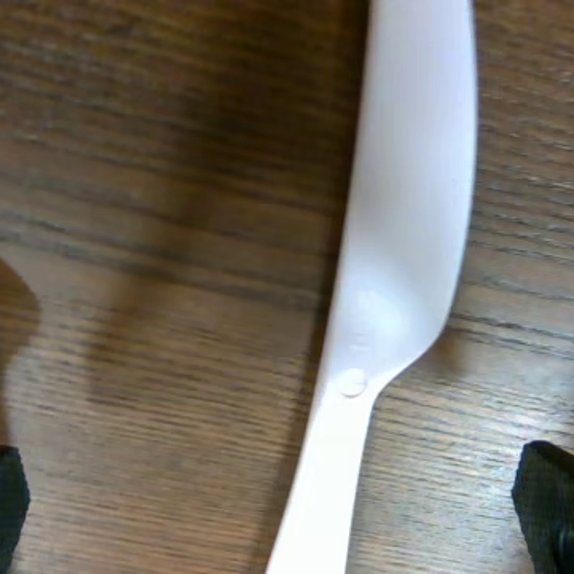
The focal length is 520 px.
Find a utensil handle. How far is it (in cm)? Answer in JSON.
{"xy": [313, 539], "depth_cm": 12.2}
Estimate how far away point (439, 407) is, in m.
0.111
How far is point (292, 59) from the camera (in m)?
0.085
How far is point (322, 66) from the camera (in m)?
0.085
